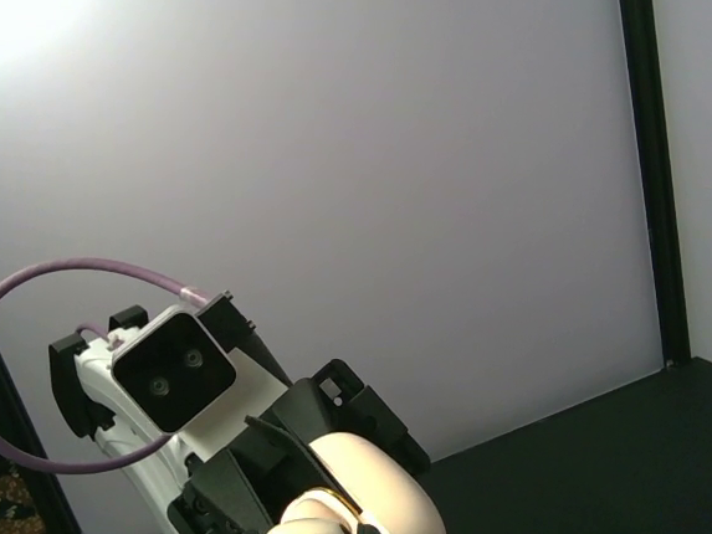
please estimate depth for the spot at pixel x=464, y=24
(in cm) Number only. 75.0
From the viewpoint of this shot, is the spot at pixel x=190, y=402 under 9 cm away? No.
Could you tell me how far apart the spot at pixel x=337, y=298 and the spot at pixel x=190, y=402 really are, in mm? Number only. 557
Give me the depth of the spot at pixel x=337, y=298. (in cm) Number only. 77.8
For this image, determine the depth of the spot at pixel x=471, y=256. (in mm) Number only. 826
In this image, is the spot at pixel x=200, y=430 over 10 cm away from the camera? Yes.
